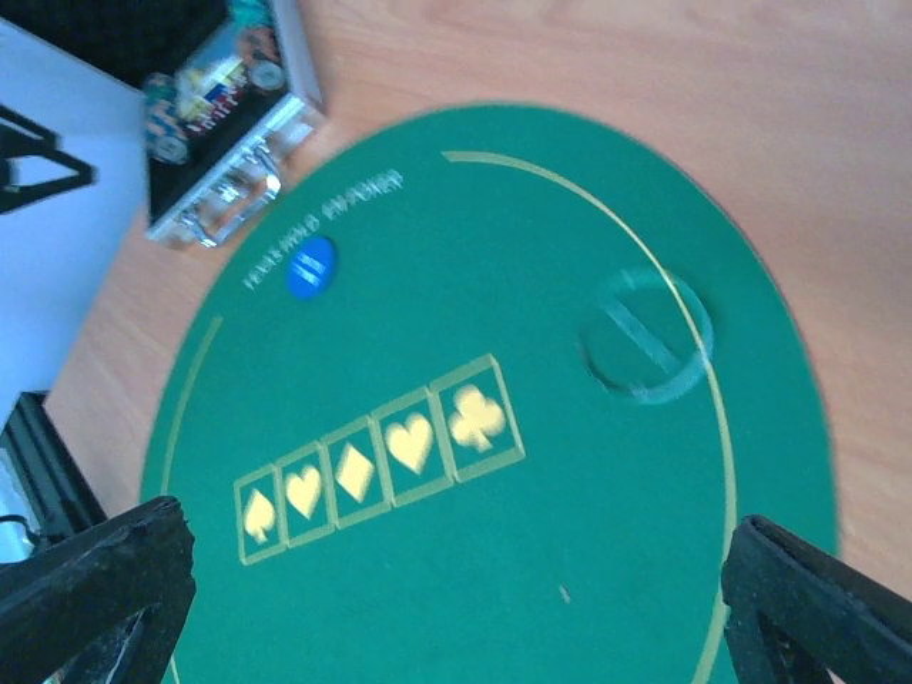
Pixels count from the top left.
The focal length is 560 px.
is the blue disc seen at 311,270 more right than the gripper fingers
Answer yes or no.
no

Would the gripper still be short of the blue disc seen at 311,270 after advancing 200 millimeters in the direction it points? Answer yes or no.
yes

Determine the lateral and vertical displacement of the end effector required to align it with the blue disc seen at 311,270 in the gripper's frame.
left by 111 millimeters, then down by 71 millimeters

